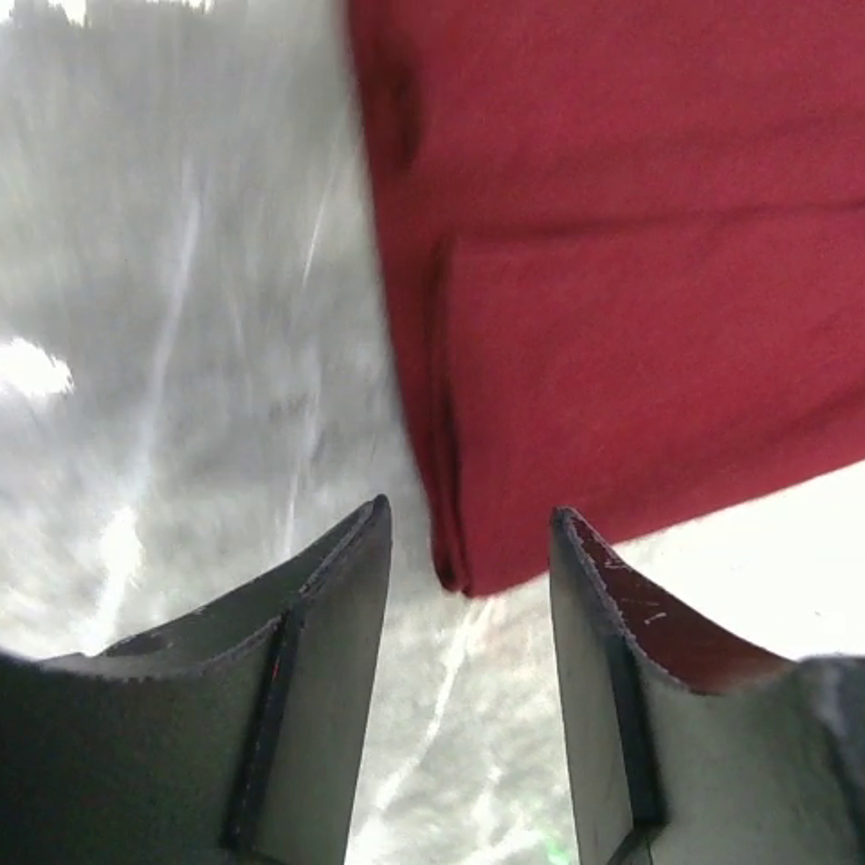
From the hand's current position, the maroon t-shirt at x=680, y=271 is to the right.
To be level with the maroon t-shirt at x=680, y=271, the gripper must still advance 8 cm.
